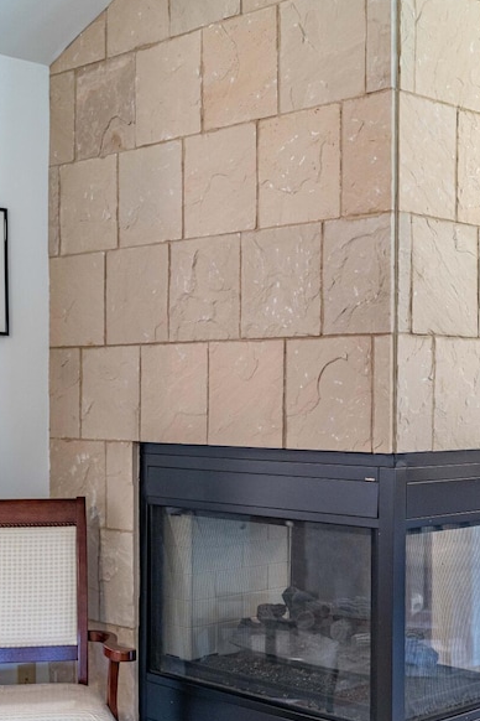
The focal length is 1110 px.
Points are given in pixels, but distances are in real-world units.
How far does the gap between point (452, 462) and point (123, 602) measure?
115 centimetres

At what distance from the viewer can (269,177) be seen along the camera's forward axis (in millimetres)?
2951

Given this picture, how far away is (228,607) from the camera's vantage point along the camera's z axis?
313 cm

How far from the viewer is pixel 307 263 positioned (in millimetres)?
2845

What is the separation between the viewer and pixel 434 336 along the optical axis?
2763 millimetres

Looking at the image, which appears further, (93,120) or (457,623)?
(93,120)

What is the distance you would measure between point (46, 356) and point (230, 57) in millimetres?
1185

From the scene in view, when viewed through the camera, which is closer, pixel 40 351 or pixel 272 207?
pixel 272 207

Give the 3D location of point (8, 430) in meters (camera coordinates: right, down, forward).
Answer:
(-0.75, 0.23, 3.57)

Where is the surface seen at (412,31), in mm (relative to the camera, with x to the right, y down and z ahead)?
(417, -794, 2734)

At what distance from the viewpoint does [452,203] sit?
2829mm

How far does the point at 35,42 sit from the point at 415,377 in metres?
1.74

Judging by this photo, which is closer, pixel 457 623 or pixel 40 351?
pixel 457 623

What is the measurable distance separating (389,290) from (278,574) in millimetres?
845

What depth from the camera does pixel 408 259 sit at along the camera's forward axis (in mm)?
2697

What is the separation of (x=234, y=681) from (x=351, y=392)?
0.93 metres

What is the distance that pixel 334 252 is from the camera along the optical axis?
278 centimetres

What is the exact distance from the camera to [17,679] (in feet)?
11.7

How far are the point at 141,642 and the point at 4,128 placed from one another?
5.53 feet

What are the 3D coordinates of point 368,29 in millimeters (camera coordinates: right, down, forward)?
(309, -799, 2730)

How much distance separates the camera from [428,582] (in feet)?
9.22
